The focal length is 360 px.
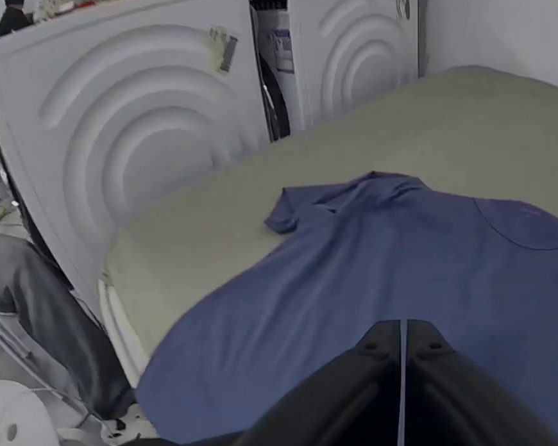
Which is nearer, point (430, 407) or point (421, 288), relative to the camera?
point (430, 407)

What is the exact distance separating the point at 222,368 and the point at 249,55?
618mm

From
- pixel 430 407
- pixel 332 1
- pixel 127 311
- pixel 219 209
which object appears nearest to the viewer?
pixel 430 407

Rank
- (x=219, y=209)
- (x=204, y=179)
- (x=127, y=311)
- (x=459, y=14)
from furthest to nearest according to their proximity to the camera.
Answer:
(x=459, y=14), (x=204, y=179), (x=219, y=209), (x=127, y=311)

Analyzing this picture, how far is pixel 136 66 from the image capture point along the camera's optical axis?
60.1 centimetres

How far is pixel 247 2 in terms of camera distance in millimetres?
671

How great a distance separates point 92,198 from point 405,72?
0.98 m

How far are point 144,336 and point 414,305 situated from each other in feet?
1.01

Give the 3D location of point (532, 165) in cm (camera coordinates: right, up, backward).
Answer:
(40.6, 8.9, -48.1)

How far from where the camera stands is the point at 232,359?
0.35m

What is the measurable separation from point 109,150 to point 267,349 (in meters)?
0.48

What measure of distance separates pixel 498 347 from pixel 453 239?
16.0cm

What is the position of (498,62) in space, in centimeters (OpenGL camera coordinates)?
(70.3, 53.7, -96.3)

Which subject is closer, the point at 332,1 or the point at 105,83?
the point at 105,83

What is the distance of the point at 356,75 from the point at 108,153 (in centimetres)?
67.7

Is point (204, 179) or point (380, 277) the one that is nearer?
point (380, 277)

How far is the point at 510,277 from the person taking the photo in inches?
13.04

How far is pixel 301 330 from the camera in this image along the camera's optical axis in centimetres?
35.9

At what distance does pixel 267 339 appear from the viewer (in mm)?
359

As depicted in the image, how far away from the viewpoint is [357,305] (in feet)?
1.20

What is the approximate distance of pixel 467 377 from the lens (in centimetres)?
7.3

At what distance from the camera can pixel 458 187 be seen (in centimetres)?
47.9

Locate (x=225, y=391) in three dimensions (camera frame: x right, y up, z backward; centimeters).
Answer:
(-5.9, -15.6, -32.6)
